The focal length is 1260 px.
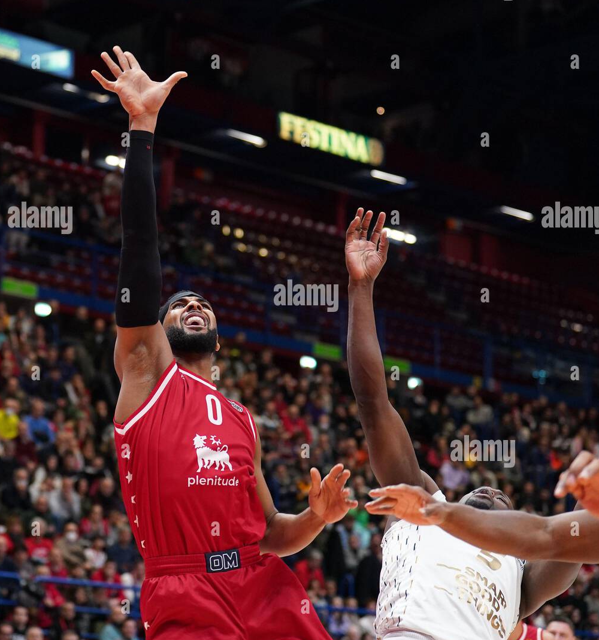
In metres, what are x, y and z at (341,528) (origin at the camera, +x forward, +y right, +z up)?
(15.00, 0.50, -2.49)

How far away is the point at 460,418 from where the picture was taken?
65.8ft

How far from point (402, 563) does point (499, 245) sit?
25393mm

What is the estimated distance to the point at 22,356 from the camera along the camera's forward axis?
49.5ft

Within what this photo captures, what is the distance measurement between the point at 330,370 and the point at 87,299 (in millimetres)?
3914

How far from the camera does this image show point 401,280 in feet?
80.5

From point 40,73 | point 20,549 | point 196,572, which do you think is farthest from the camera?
point 40,73

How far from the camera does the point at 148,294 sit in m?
4.83

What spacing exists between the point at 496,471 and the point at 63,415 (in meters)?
7.16

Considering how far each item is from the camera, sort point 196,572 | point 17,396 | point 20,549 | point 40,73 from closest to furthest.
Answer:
point 196,572 → point 20,549 → point 17,396 → point 40,73

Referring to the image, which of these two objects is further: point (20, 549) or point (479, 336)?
point (479, 336)

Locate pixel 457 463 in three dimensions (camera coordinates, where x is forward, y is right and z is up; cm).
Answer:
(1770, 222, -202)

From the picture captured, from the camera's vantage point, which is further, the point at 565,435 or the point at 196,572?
the point at 565,435

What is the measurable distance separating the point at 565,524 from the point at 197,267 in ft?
53.4

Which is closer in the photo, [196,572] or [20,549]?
[196,572]

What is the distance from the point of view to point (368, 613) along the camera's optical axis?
1380 centimetres

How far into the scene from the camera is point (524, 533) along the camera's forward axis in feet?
12.7

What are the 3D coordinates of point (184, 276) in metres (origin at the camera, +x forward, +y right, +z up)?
(19.37, -1.77, 0.67)

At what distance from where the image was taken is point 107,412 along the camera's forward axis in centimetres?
1541

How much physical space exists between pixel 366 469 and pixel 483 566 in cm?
1266

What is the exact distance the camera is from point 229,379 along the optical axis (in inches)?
651

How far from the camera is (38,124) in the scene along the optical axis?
22.1 metres

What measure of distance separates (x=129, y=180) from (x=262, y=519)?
1.44m
